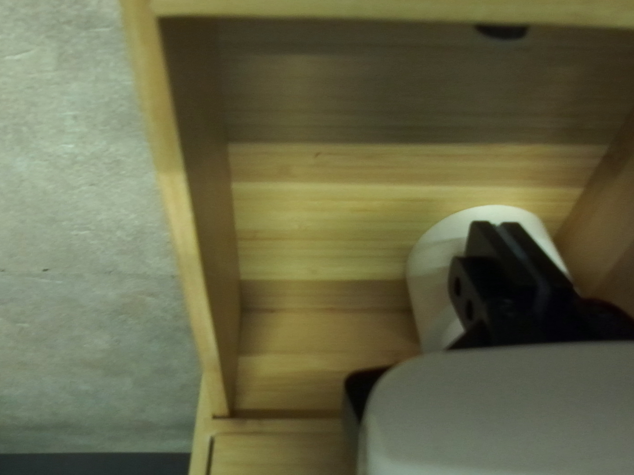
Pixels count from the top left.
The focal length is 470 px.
Depth ordering question: the spot at pixel (80, 96) in front of the spot at pixel (258, 193) relative to the camera? Write 1 for yes and 0 for no.
1
From the camera's point of view, which is nearer: the spot at pixel (454, 79) or the spot at pixel (335, 312)?
The spot at pixel (454, 79).
Report the depth value at the spot at pixel (74, 128). Round it.
17 cm.
Depth of the spot at pixel (333, 25) from the viewer? Round it.
14 cm.
What depth does the camera see the spot at pixel (566, 373) at? Round it.
8 cm.
I want to know how far the spot at pixel (258, 193) is from the spot at pixel (74, 128). Round it.
7 cm.
What is the true 3D distance from the spot at pixel (454, 79) to the spot at pixel (335, 312)? Round it.
13 cm.
